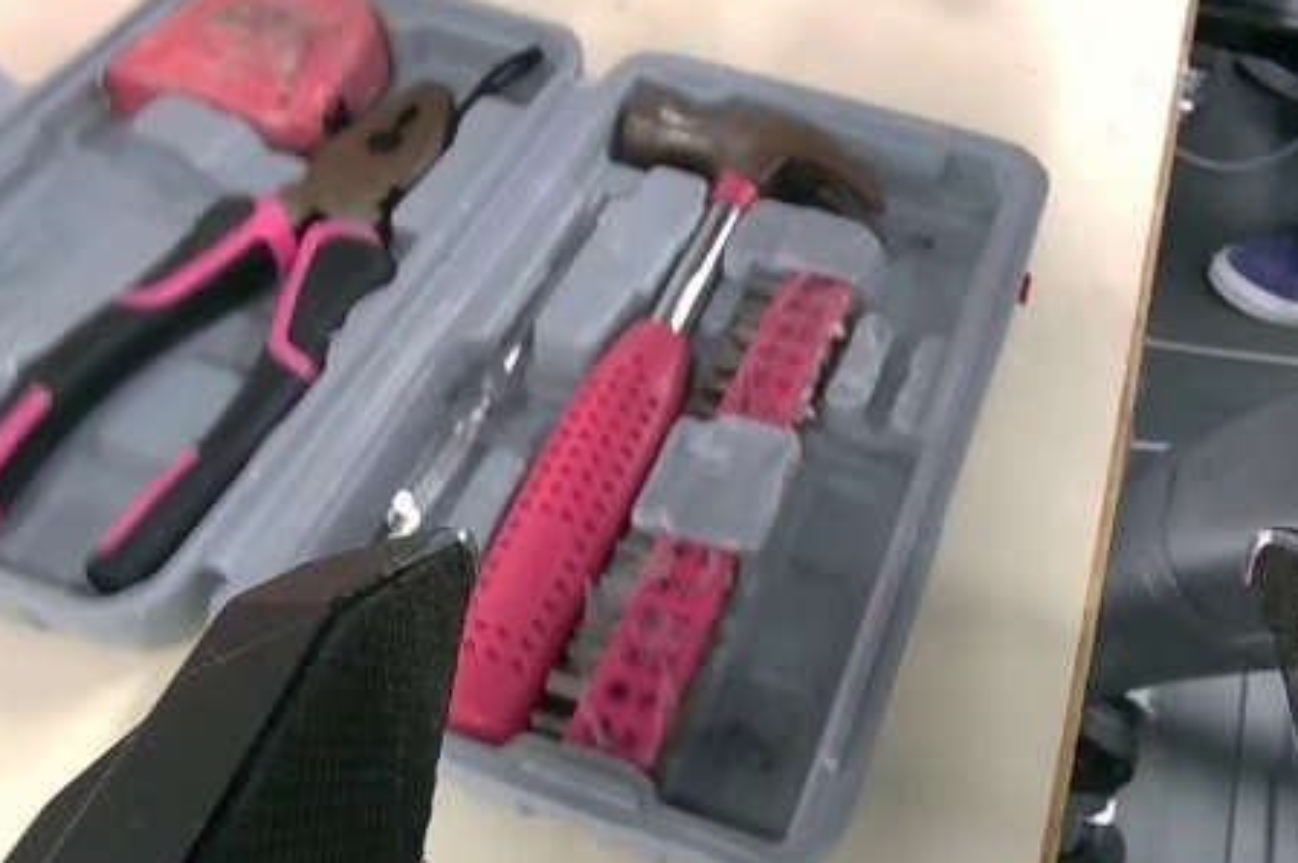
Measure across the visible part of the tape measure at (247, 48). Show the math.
True size ≈ 6.1 cm
Edges: (155, 26), (386, 82)
Size in the image = √((386 - 155)² + (82 - 26)²) = 238 px
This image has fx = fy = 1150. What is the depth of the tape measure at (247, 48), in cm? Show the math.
Distance = focal length · true size / size in the image = 1150 · 6.1 / 238 = 29.5 cm
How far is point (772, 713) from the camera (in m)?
0.217
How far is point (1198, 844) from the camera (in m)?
0.968
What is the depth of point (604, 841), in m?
0.204
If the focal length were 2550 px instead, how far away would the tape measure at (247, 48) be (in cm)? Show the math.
Distance = focal length · true size / size in the image = 2550 · 6.1 / 238 = 65.4 cm
